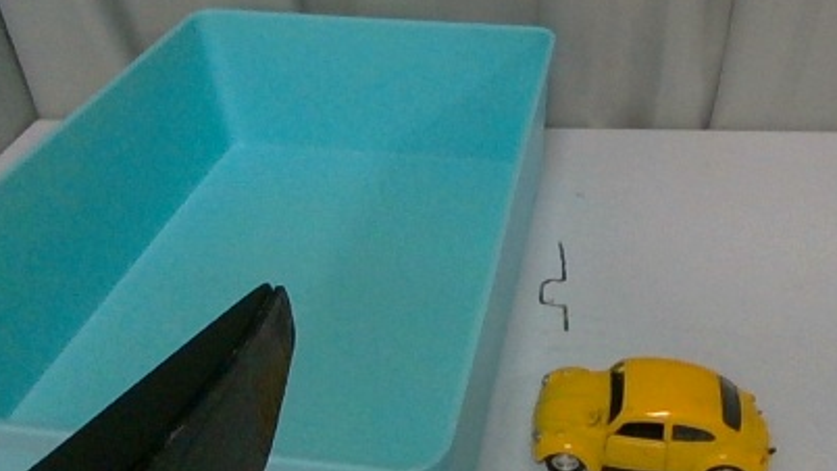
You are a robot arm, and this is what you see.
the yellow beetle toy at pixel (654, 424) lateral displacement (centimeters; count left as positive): -4.1
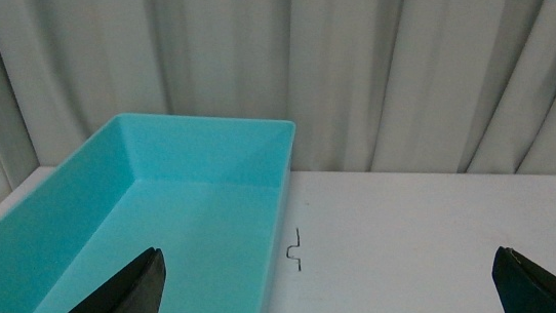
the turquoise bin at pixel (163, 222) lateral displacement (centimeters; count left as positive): 16.2
